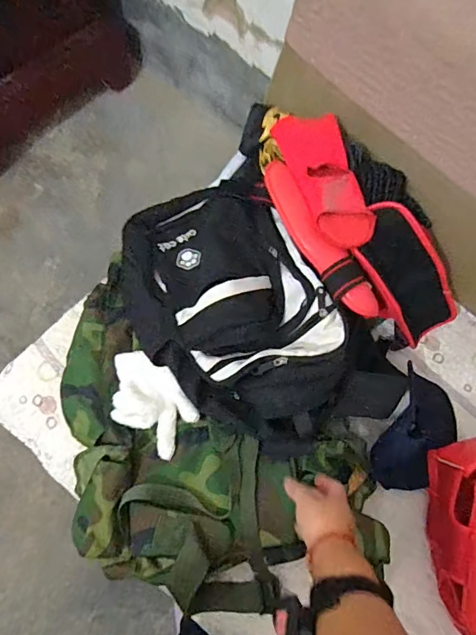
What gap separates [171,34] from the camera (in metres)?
1.455

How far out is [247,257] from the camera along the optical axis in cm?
80.5

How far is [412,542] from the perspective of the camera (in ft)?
2.676

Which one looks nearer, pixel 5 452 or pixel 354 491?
pixel 354 491

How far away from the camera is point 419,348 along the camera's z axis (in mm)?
940

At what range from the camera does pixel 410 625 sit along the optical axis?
2.566 ft

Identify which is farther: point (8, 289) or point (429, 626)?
point (8, 289)

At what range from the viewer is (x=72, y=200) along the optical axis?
4.860 feet

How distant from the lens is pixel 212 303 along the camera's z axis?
0.706 meters

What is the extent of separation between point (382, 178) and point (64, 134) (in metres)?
1.161

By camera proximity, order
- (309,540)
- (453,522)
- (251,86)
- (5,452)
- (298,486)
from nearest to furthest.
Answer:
(309,540) < (298,486) < (453,522) < (5,452) < (251,86)

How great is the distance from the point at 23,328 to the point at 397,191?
1.082m

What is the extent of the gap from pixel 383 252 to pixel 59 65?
4.051ft

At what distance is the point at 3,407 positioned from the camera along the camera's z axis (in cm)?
85.7

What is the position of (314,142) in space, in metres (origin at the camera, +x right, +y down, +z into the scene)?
(0.137, -0.314, 0.820)

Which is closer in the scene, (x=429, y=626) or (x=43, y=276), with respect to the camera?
(x=429, y=626)

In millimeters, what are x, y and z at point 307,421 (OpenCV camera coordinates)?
(104, 156, 688)

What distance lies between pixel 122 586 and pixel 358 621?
939mm

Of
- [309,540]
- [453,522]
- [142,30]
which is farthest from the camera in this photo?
[142,30]

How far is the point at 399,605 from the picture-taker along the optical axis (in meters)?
0.791

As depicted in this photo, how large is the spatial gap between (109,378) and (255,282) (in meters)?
0.301

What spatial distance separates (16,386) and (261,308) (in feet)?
1.594

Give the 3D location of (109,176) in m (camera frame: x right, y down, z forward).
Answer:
(-0.423, -0.465, 1.510)
